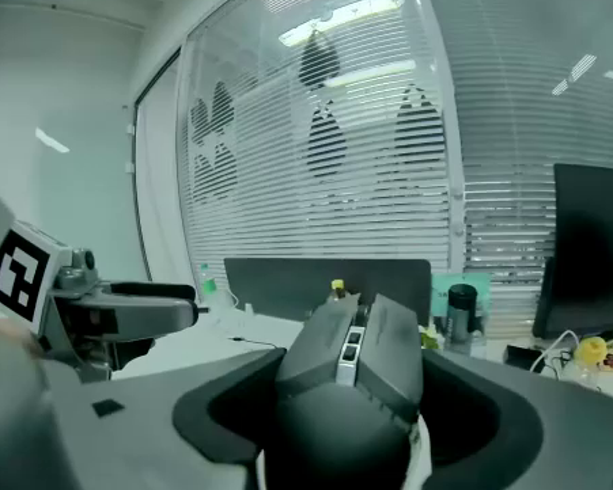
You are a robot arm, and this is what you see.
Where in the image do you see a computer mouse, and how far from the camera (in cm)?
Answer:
x=352, y=360, 8.4 cm
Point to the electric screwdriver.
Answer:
I can't find the electric screwdriver in this picture.
